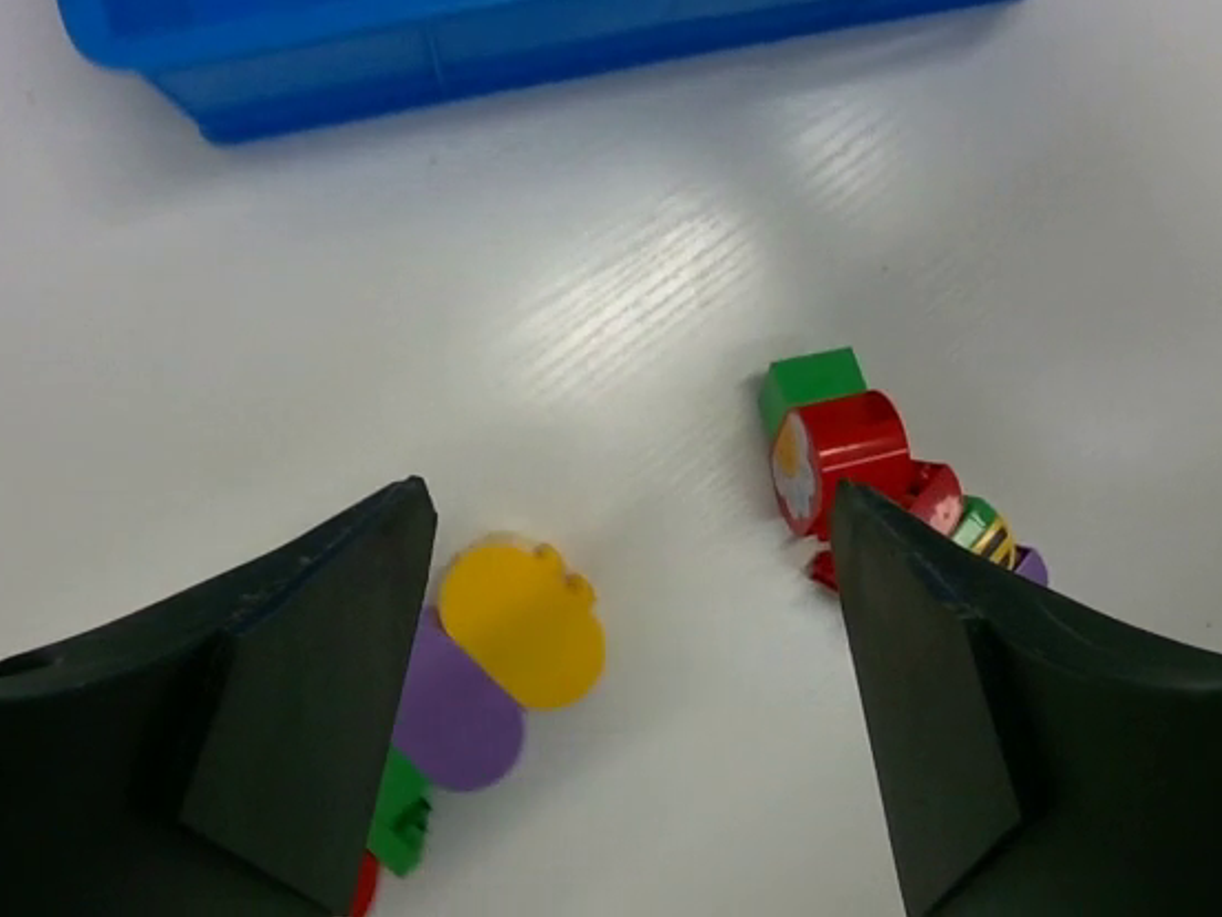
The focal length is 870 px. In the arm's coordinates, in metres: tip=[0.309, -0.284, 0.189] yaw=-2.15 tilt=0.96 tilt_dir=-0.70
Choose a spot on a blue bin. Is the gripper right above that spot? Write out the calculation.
Blue bin: at (336, 25)
Going straight down, the gripper lands at: (569, 477)
Gap right in the picture ≈ -0.070 m
Gap up in the picture ≈ 0.127 m
Picture right, in the arm's axes = (cos(yaw), sin(yaw)) = (cos(-2.15), sin(-2.15)) = (-0.547, -0.837)
Picture up, in the arm's axes = (-sin(yaw), cos(yaw)) = (0.837, -0.547)
Move = gap right × picture right + gap up × picture up = -0.070 × (-0.547, -0.837) + 0.127 × (0.837, -0.547) = (0.145, -0.011) m
New position = tip + move = (0.309, -0.284) + (0.145, -0.011) = (0.454, -0.295) m
Distance to move = √(0.145² + (-0.011)²) = 0.145 m
Lined up (within 0.02 m)? 0.145 ≥ 0.02, so no
